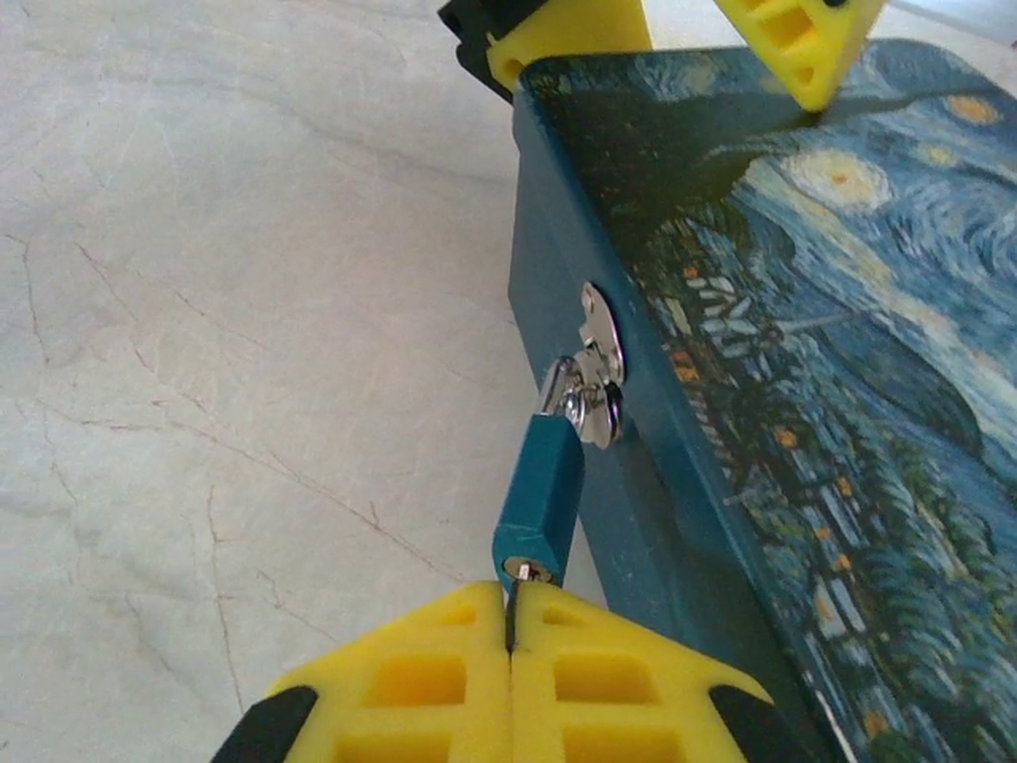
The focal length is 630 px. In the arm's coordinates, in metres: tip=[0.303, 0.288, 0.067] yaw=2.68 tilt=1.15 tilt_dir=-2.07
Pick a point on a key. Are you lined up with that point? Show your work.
Key: pixel (512, 603)
Where the gripper would land if it went straight down: (490, 707)
Error right in the picture ≈ 0.000 m
Error up in the picture ≈ -0.001 m
Picture right, in the arm's axes = (cos(yaw), sin(yaw)) = (cos(2.68), sin(2.68)) = (-0.895, 0.445)
Picture up, in the arm's axes = (-sin(yaw), cos(yaw)) = (-0.445, -0.895)
Move = error right × picture right + error up × picture up = 0.000 × (-0.895, 0.445) + (-0.001) × (-0.445, -0.895) = (0.000, 0.001) m
Goal = tip + move = (0.303, 0.288) + (0.000, 0.001) = (0.303, 0.289) m
Distance to move = √(0.000² + 0.001²) = 0.001 m
Lined up (within 0.02 m)? 0.001 < 0.02, so yes
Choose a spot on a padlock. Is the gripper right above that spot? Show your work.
Padlock: pixel (539, 484)
Where the gripper would land if it went straight down: (490, 707)
Error right in the picture ≈ 0.005 m
Error up in the picture ≈ 0.020 m
Picture right, in the arm's axes = (cos(yaw), sin(yaw)) = (cos(2.68), sin(2.68)) = (-0.895, 0.445)
Picture up, in the arm's axes = (-sin(yaw), cos(yaw)) = (-0.445, -0.895)
Move = error right × picture right + error up × picture up = 0.005 × (-0.895, 0.445) + 0.020 × (-0.445, -0.895) = (-0.013, -0.016) m
Goal = tip + move = (0.303, 0.288) + (-0.013, -0.016) = (0.290, 0.272) m
Distance to move = √((-0.013)² + (-0.016)²) = 0.021 m
Lined up (within 0.02 m)? 0.021 ≥ 0.02, so no
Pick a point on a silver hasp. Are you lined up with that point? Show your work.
Silver hasp: pixel (596, 374)
Where the gripper would land if it went straight down: (490, 707)
Error right in the picture ≈ 0.018 m
Error up in the picture ≈ 0.049 m
Picture right, in the arm's axes = (cos(yaw), sin(yaw)) = (cos(2.68), sin(2.68)) = (-0.895, 0.445)
Picture up, in the arm's axes = (-sin(yaw), cos(yaw)) = (-0.445, -0.895)
Move = error right × picture right + error up × picture up = 0.018 × (-0.895, 0.445) + 0.049 × (-0.445, -0.895) = (-0.038, -0.036) m
Goal = tip + move = (0.303, 0.288) + (-0.038, -0.036) = (0.265, 0.252) m
Distance to move = √((-0.038)² + (-0.036)²) = 0.052 m
Lined up (within 0.02 m)? 0.052 ≥ 0.02, so no
